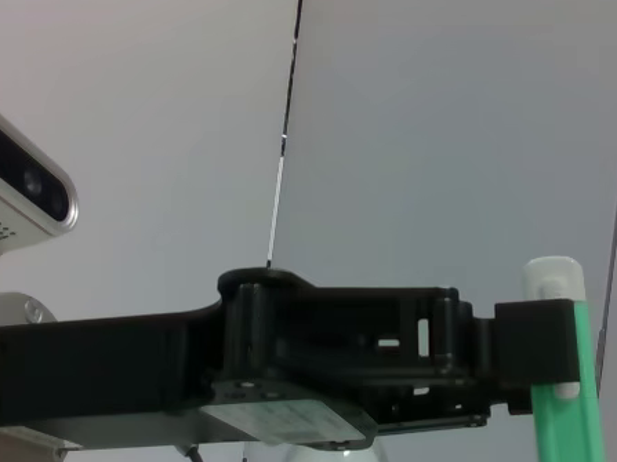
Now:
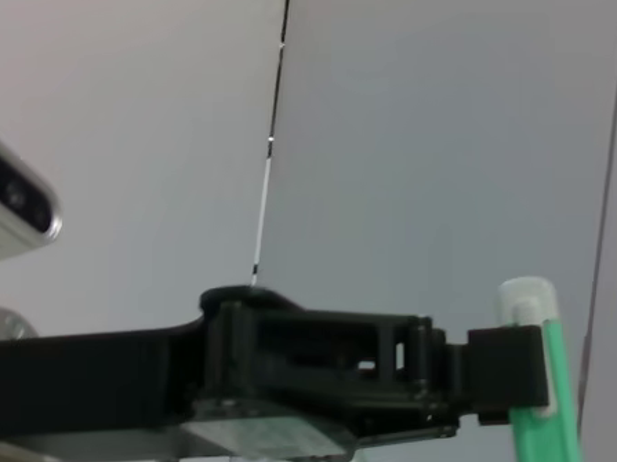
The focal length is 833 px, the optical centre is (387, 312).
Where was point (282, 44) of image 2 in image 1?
[295, 41]
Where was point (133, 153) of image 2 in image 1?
[148, 148]
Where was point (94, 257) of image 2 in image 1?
[109, 251]
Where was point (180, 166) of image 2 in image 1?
[194, 161]
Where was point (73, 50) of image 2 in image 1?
[89, 45]
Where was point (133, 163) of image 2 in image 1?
[148, 158]
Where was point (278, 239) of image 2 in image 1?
[291, 234]
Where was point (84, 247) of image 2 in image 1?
[100, 241]
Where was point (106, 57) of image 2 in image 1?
[122, 52]
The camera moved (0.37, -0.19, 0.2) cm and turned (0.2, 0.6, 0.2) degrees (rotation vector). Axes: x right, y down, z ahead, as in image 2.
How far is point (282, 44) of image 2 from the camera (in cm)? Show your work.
Same point in image 1: (295, 41)
Lens distortion: small
Without the rotation = (295, 41) rotated by (-0.2, -0.6, -0.2) degrees = (285, 44)
Disparity in x = 285 - 282 = 3 px, too small to triangulate
Depth by eye ≈ 88.2 cm
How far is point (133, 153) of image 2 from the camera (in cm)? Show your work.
Same point in image 1: (148, 148)
Lens distortion: small
Without the rotation = (148, 148) rotated by (-0.2, -0.6, -0.2) degrees = (138, 151)
Disparity in x = 138 - 133 = 5 px, too small to triangulate
Depth by eye ≈ 78.0 cm
